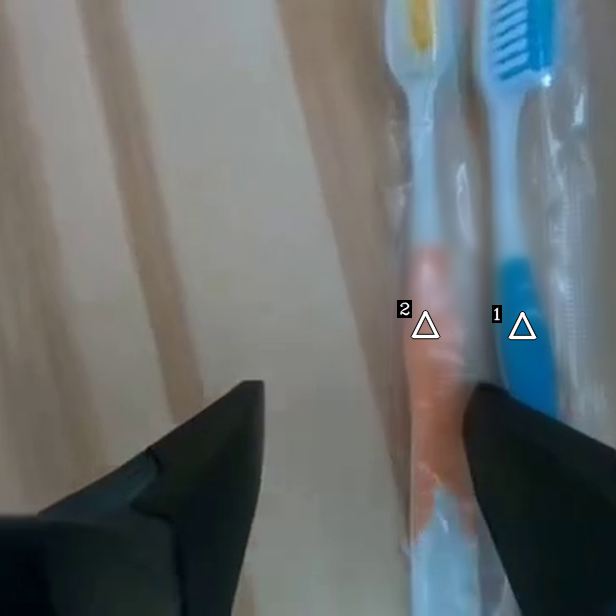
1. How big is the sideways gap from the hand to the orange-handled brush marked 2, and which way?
Right: 14 millimetres
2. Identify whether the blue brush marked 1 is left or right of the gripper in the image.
Right
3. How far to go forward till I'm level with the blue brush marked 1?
About 14 millimetres
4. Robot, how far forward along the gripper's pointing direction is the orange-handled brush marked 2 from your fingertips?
About 19 millimetres
